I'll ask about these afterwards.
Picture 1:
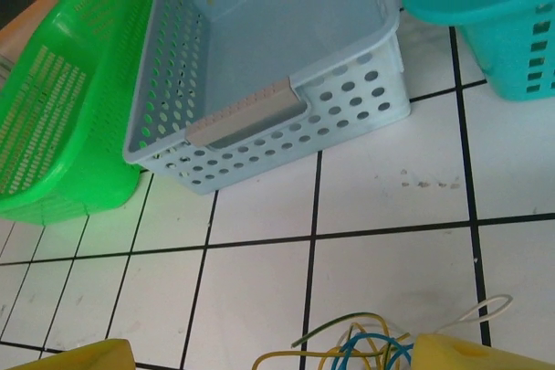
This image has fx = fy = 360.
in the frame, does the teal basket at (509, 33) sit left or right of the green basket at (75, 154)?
right
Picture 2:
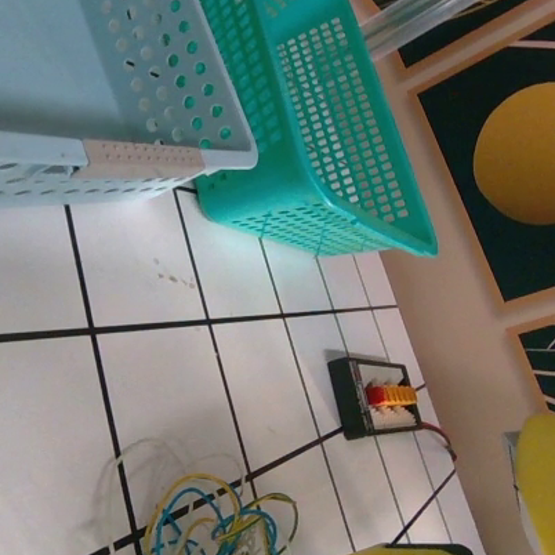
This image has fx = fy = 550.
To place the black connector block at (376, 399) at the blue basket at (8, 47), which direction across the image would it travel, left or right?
left
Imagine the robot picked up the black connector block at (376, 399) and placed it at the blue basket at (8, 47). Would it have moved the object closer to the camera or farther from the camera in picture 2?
closer
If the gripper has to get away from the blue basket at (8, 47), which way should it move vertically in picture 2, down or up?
down
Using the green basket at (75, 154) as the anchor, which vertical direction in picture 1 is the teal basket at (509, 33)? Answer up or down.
up
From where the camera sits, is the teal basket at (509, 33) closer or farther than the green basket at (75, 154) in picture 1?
closer
